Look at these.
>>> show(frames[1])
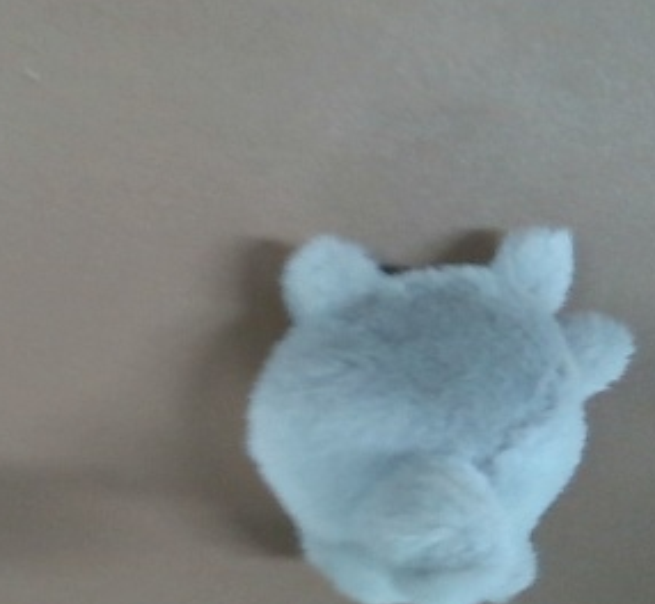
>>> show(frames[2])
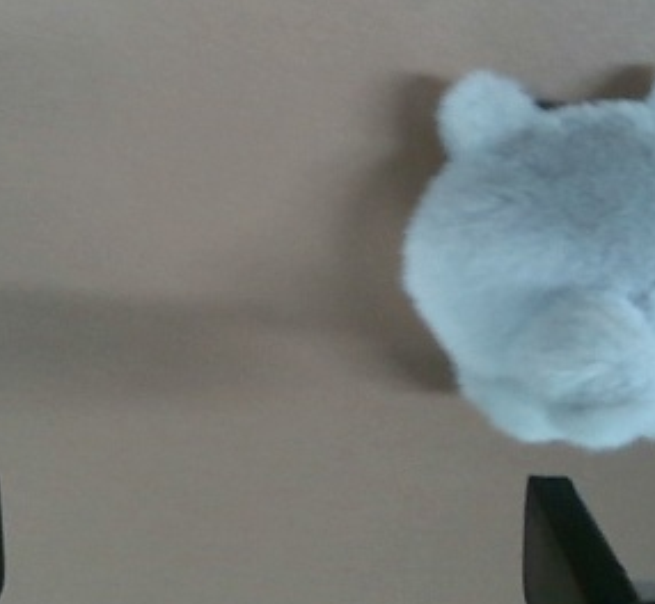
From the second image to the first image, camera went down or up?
up
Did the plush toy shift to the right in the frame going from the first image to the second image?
yes
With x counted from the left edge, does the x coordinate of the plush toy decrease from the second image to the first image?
yes
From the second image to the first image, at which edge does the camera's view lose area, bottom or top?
bottom
